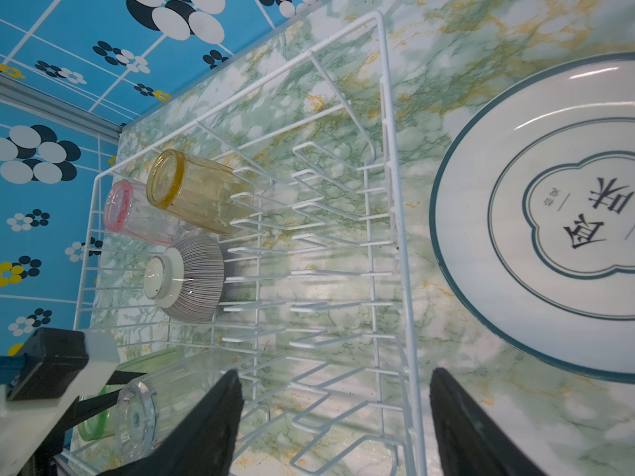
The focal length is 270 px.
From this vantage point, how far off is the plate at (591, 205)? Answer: 15.4 centimeters
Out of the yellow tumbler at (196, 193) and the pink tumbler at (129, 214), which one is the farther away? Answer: The pink tumbler
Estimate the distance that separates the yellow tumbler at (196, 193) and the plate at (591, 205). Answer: 33.4 centimeters
